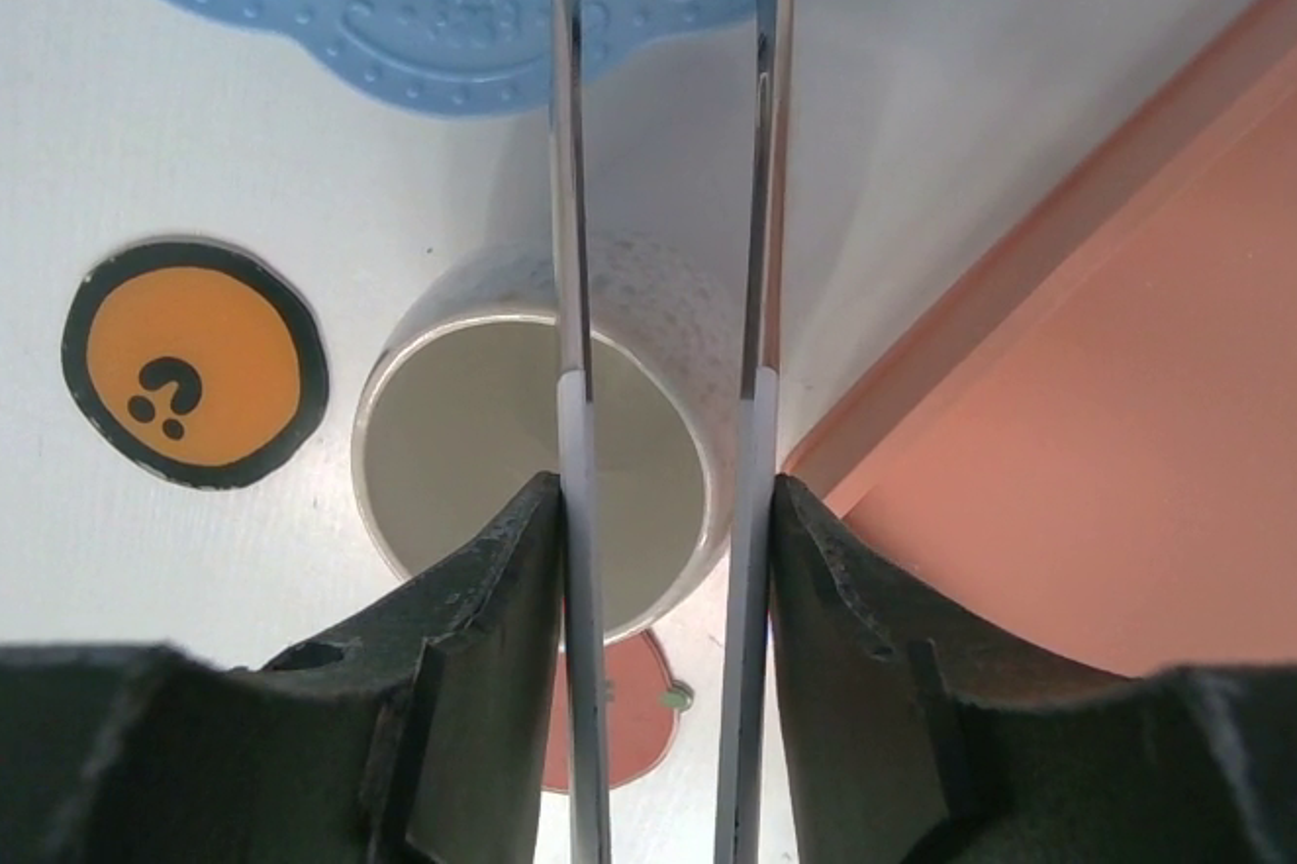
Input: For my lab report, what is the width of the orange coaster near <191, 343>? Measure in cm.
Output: about 8.4 cm
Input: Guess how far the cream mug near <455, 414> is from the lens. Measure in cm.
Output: about 17.5 cm
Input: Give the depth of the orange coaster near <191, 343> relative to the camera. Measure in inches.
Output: about 10.6 in
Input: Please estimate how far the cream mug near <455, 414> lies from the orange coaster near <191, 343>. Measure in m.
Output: about 0.146 m
